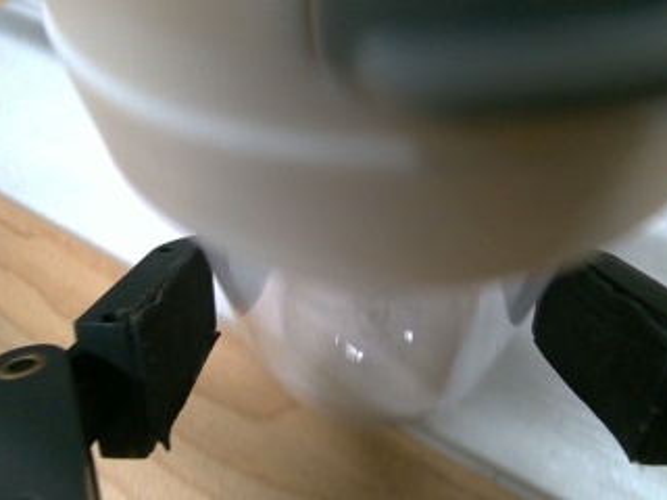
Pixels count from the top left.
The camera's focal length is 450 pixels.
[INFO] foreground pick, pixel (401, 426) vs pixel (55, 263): pixel (401, 426)
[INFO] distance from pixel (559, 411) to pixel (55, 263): 18 cm
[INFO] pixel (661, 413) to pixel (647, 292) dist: 2 cm
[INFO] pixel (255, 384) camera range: 14 cm
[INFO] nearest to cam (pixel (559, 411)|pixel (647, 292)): pixel (647, 292)
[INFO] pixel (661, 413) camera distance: 7 cm
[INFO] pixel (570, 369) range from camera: 8 cm
